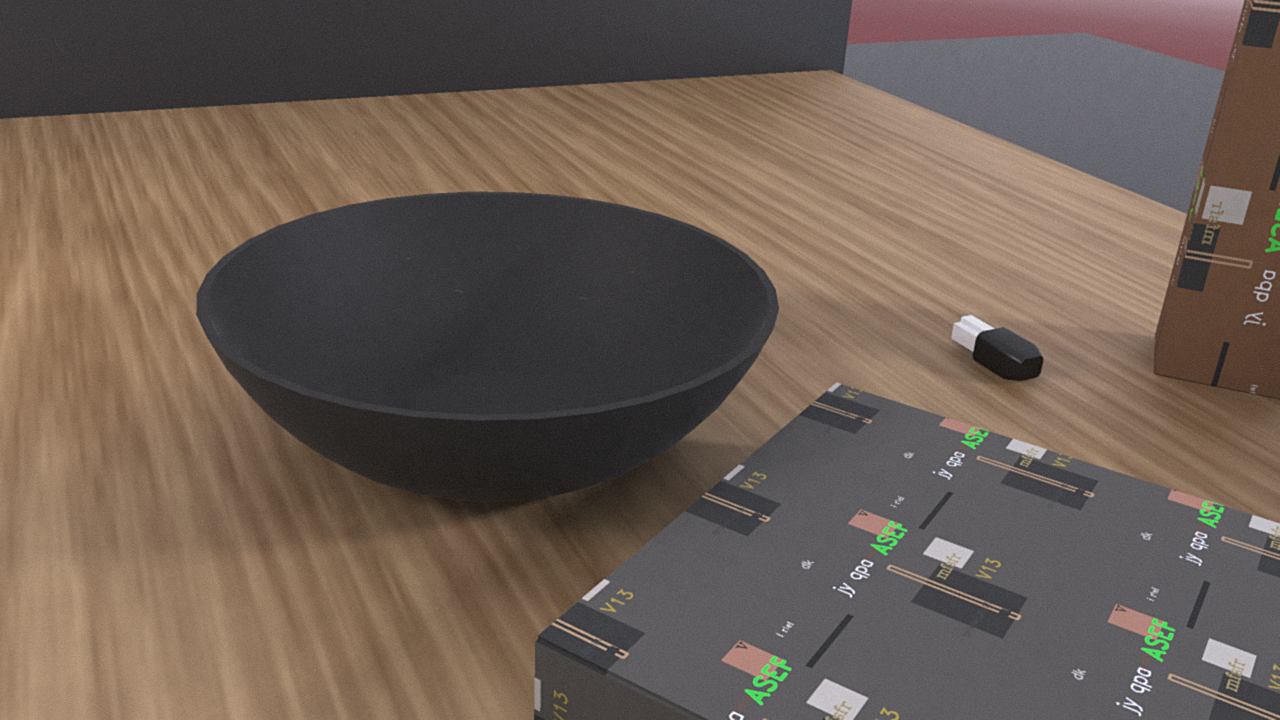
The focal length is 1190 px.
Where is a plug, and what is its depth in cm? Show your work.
Location: (999, 349)
Endpoints: (954, 324), (1039, 372)
Apparent span = √((1039 - 954)² + (372 - 324)²) = 98 px
Actual span ≈ 3.9 cm
Depth = focal length · actual span / apparent span = 1190 · 3.9 / 98 = 47.4 cm
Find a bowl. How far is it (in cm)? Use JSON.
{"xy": [487, 337], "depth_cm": 43.5}
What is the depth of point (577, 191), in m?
0.622
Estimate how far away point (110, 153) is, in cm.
64.0
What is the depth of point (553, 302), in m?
0.440
